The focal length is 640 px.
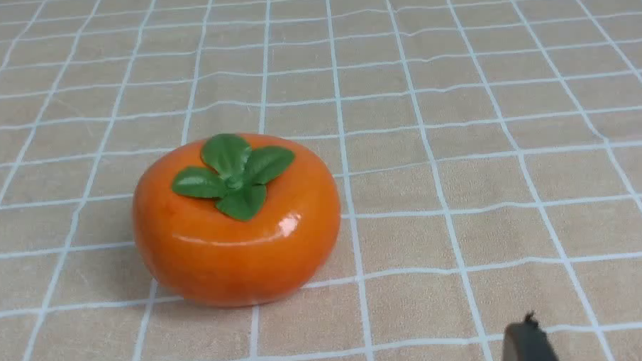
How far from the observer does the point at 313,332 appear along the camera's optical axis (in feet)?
0.897

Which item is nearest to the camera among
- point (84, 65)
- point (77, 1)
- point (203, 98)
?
point (203, 98)

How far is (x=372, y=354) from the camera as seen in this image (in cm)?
26.2

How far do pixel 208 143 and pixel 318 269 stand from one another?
0.242ft

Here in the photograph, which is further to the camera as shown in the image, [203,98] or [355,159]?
[203,98]

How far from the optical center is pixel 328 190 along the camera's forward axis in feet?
0.903

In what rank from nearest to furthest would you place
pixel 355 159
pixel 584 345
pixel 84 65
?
pixel 584 345 < pixel 355 159 < pixel 84 65

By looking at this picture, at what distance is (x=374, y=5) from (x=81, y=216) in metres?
0.291

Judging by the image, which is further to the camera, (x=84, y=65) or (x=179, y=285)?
(x=84, y=65)

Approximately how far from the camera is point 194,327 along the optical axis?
0.281m

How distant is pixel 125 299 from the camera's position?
11.75 inches

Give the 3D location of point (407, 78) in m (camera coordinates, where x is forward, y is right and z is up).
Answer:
(0.431, 0.058, 0.068)

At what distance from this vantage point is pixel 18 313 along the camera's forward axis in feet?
0.979

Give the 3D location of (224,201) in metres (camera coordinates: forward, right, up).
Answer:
(0.261, -0.039, -0.009)

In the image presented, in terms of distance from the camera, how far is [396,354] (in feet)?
0.857

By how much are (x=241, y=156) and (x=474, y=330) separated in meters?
0.124

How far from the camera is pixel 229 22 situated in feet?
1.700

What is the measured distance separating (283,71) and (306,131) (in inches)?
3.02

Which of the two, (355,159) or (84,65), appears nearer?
(355,159)

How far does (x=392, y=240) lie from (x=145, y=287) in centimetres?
11.9

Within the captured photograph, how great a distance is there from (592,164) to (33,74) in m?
0.384

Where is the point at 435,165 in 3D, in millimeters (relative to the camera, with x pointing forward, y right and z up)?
(356, 63, 8)

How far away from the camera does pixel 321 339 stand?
10.65 inches
